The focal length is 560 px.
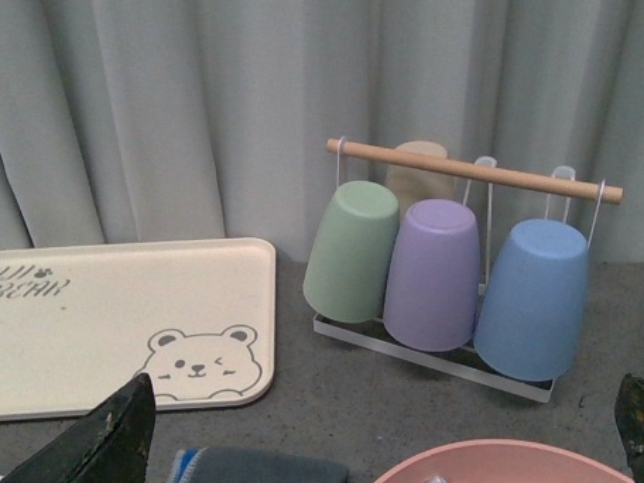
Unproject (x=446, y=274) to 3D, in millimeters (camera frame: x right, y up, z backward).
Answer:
(94, -25, -420)

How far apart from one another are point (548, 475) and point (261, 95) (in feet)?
1.440

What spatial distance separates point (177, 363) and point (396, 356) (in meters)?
0.202

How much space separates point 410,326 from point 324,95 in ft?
0.855

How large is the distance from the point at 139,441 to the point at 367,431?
14.95 inches

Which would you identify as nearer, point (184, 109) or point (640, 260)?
point (184, 109)

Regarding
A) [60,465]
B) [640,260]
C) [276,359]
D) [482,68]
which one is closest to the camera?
[60,465]

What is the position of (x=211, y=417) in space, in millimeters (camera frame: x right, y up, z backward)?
(-92, -146, -461)

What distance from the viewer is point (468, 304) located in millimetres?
435

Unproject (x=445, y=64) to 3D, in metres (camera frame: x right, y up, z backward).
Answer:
(0.124, 0.177, -0.568)

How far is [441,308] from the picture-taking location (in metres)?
0.431

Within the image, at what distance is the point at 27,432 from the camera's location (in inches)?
17.84

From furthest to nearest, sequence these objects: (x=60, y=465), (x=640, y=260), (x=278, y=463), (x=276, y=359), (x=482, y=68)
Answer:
(x=640, y=260), (x=482, y=68), (x=276, y=359), (x=278, y=463), (x=60, y=465)

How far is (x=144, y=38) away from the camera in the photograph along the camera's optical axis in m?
0.548

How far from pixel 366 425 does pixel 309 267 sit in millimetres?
143

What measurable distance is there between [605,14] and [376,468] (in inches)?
18.41

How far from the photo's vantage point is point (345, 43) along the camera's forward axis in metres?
0.558

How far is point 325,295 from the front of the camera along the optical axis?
481 millimetres

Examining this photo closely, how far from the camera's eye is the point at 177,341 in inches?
21.37

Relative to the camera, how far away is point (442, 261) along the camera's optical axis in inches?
16.37

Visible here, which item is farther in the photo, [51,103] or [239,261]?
[239,261]

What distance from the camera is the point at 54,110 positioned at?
58.7cm

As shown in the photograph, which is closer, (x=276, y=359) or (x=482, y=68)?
(x=276, y=359)
